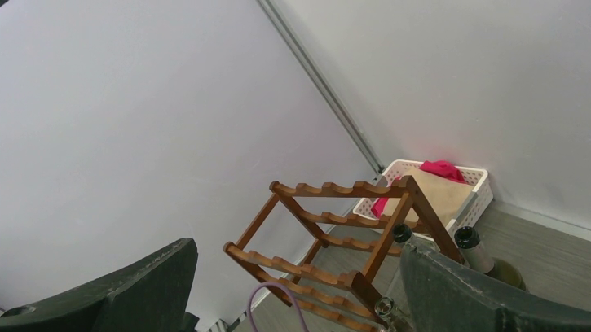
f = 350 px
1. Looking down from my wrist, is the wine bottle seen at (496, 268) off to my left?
no
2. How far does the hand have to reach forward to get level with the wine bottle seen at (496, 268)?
The wine bottle seen at (496, 268): 14.7 centimeters.
